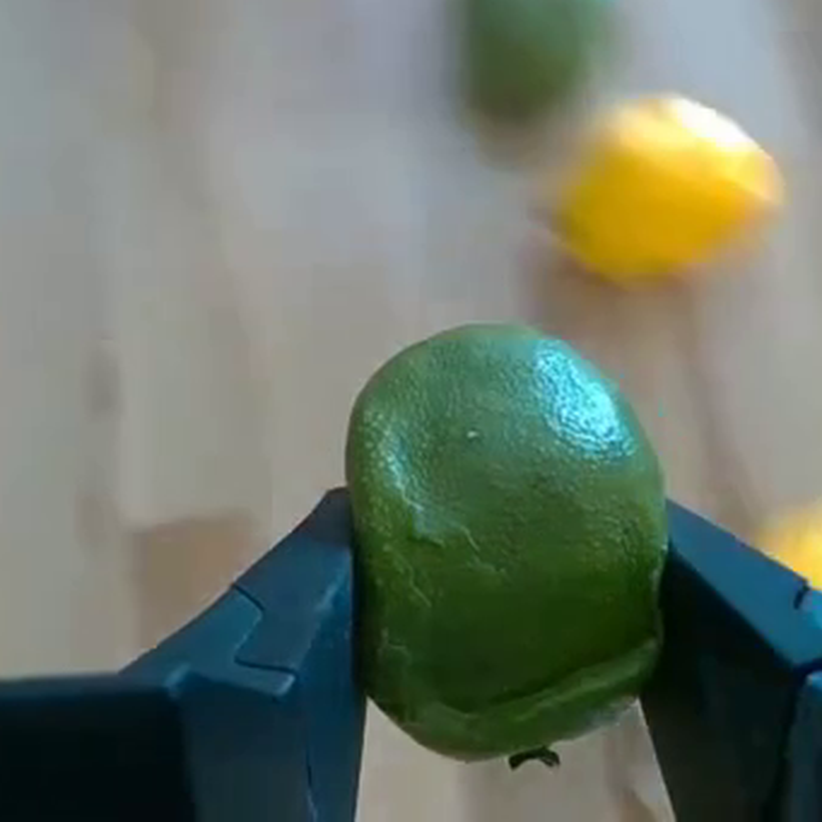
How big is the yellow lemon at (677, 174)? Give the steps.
Real span ~ 5.6 cm
Edges: (586, 265), (730, 122)
Span in pixels = sqrt((730 - 586)**2 + (265 - 122)**2) = 203 px
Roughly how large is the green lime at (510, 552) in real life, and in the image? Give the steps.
Real span ~ 4.8 cm
Edges: (495, 327), (524, 752)
Span in pixels = sqrt((524 - 495)**2 + (752 - 327)**2) = 426 px
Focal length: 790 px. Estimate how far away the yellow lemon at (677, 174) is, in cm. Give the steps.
Distance from the camera = focal length * real span / span in pixels = 790 * 5.6 / 203 = 21.8 cm
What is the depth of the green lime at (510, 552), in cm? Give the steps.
Distance from the camera = focal length * real span / span in pixels = 790 * 4.8 / 426 = 8.9 cm
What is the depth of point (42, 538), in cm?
23.3
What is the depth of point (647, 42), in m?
0.275
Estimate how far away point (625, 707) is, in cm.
8.6
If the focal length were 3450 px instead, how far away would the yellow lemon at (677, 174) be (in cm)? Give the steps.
Distance from the camera = focal length * real span / span in pixels = 3450 * 5.6 / 203 = 95.2 cm
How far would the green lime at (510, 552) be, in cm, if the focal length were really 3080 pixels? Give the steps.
Distance from the camera = focal length * real span / span in pixels = 3080 * 4.8 / 426 = 34.7 cm
